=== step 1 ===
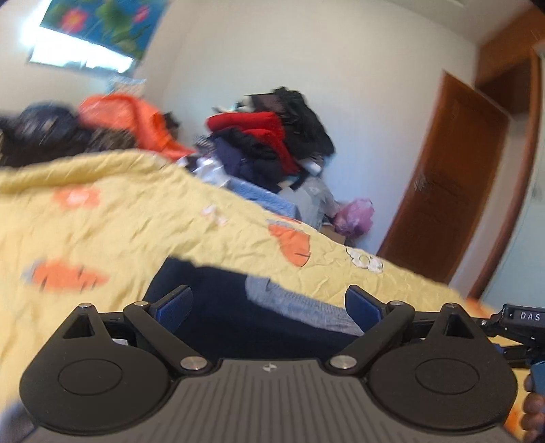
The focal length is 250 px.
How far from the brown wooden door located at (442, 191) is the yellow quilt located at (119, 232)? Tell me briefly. Looks like 8.1 feet.
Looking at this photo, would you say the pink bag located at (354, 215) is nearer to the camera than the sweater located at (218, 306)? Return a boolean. false
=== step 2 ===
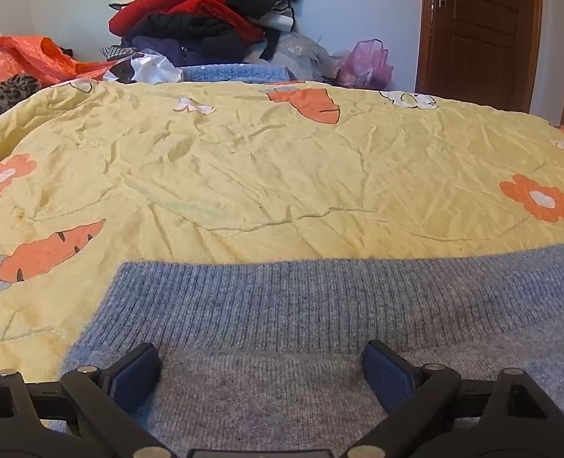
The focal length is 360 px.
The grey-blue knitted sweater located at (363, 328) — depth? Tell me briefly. It's about 0.5 feet away.
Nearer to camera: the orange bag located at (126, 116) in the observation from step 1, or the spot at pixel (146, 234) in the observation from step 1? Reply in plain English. Looks like the spot at pixel (146, 234) in the observation from step 1.
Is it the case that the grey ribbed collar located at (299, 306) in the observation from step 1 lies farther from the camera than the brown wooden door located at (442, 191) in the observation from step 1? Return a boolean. false
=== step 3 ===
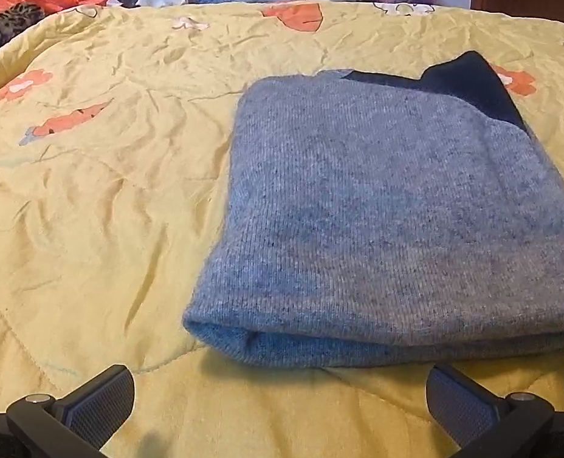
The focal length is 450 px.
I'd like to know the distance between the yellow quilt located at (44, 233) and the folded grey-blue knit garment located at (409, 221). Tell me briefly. roughly 0.7 feet
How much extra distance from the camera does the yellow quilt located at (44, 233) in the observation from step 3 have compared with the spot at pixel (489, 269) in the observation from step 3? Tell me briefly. Looks like 0.2 feet.
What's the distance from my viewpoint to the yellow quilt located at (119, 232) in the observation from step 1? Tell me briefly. Around 1.0 feet.
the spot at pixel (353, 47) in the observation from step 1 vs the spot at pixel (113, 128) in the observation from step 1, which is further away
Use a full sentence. It's the spot at pixel (353, 47) in the observation from step 1.
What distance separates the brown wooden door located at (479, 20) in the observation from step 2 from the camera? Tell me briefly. Somewhere near 6.0 feet.
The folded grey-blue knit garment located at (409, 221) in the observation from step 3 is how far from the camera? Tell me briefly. 0.7 feet.
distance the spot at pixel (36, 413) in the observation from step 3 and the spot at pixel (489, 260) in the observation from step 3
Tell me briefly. Somewhere around 0.6 feet.
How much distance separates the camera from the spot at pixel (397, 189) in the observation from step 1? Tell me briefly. Roughly 6.9 feet from the viewpoint.
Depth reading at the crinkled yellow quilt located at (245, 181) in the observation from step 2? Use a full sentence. The crinkled yellow quilt located at (245, 181) in the observation from step 2 sits about 1.0 feet away.
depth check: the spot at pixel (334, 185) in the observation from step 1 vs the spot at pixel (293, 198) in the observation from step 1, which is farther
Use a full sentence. The spot at pixel (334, 185) in the observation from step 1 is the more distant one.
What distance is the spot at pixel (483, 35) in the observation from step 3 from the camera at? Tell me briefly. I'd estimate 1.8 feet.
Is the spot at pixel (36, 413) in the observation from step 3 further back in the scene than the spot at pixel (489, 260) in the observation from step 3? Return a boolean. false
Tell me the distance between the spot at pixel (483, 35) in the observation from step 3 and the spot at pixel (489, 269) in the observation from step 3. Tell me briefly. Straight line: 1.7 feet.
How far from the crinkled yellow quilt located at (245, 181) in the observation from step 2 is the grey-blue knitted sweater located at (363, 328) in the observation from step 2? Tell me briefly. Roughly 0.6 feet in a straight line.
